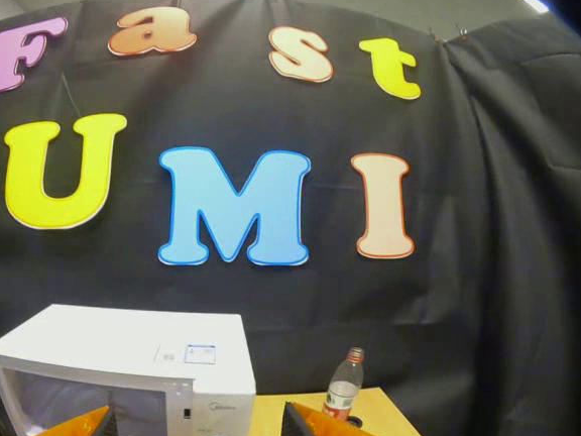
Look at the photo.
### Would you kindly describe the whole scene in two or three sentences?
Large, colourful letters spelling "Fast UMI" are displayed on a black curtain-like backdrop. Below them, a white microwave and a bottle with a label sit near a pale wooden surface. Two orange gripper fingers are partly visible at the bottom edge.

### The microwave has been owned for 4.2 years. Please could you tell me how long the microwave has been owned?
The microwave has been owned for 4.2 years.

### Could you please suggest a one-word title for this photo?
Letters

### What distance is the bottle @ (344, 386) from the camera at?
0.554 m.

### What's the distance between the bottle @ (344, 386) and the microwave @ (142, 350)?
0.398 m.

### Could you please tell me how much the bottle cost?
Sorry, the photo can't show that.

